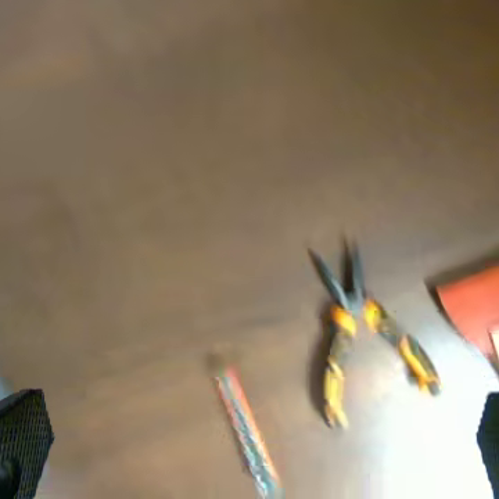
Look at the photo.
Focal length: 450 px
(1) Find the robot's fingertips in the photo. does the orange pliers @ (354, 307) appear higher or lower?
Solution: higher
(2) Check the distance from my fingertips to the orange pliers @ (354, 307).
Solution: 31.7 cm
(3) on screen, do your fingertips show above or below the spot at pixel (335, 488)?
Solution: above
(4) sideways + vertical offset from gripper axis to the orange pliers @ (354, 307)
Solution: right 8.2 cm, down 14.2 cm
